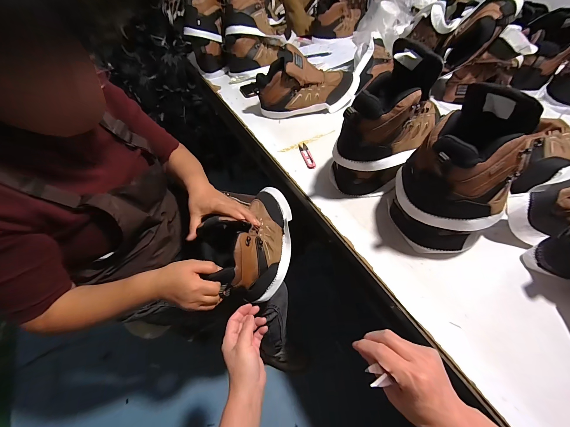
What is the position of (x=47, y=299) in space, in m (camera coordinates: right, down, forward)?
(-0.421, 0.153, 0.442)

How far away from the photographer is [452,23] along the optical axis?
0.664 meters

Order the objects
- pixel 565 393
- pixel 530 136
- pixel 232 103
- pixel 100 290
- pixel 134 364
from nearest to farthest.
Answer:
pixel 565 393, pixel 100 290, pixel 530 136, pixel 232 103, pixel 134 364

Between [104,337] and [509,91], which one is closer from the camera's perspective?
[509,91]

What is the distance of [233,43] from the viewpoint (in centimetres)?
86.1

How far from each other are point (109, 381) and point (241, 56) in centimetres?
135.7

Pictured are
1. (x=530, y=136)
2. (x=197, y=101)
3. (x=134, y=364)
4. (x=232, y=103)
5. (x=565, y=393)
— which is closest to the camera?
(x=565, y=393)

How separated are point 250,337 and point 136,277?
8.96 inches

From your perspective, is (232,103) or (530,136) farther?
(232,103)

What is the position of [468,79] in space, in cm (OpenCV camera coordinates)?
(51.8, -37.9, 70.4)

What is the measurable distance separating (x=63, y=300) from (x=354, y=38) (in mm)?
1265

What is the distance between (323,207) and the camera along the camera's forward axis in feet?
1.768

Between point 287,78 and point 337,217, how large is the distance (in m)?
0.419

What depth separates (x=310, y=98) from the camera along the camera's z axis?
729 mm

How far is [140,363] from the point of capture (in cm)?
101.7

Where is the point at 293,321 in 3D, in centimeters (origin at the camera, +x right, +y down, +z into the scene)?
(3.7, 47.2, 108.8)

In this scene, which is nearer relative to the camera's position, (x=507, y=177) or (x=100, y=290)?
(x=507, y=177)

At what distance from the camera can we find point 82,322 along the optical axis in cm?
43.5

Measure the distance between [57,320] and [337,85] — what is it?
0.842 meters

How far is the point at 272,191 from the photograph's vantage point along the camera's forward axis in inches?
25.50

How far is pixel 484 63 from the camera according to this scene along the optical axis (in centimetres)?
68.7

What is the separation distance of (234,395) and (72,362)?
3.773 ft

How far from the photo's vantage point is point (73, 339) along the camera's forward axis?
1085mm
